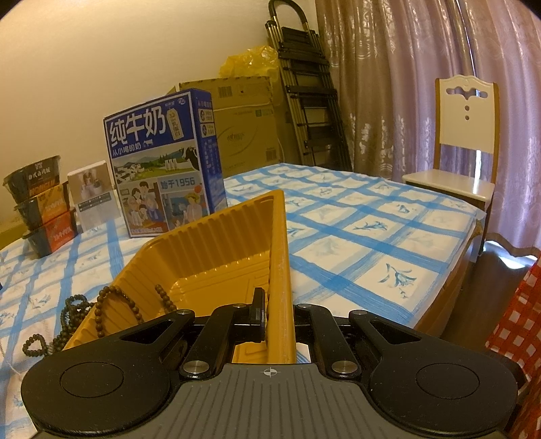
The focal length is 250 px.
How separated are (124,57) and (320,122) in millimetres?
1345

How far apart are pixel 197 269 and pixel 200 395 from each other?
30.5cm

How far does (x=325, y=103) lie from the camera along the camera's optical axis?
1.633m

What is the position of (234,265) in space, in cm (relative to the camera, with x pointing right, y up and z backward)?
(-4.6, -4.2, -33.0)

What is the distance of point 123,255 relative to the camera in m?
0.440

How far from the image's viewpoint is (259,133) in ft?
3.249

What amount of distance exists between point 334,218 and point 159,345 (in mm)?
461

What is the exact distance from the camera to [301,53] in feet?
4.700

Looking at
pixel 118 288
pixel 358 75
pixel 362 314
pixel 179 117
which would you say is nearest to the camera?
pixel 362 314

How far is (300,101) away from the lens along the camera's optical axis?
1478 millimetres

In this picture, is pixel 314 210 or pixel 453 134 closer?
pixel 314 210

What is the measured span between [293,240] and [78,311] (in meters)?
0.364

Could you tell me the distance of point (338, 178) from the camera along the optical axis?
777mm

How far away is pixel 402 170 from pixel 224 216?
1.459m

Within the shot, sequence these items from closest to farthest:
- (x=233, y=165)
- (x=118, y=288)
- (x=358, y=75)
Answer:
(x=118, y=288), (x=233, y=165), (x=358, y=75)

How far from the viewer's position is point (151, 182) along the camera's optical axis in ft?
1.521

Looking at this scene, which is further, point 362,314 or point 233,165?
point 233,165

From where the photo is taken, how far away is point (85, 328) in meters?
0.158

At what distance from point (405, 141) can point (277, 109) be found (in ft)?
2.647

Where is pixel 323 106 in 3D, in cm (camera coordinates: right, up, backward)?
(38.8, 91.8, -163.5)

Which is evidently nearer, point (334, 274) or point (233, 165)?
point (334, 274)

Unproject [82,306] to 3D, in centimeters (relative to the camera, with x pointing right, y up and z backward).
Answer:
(-27.7, -10.7, -28.7)

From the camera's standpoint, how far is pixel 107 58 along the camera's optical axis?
885 mm
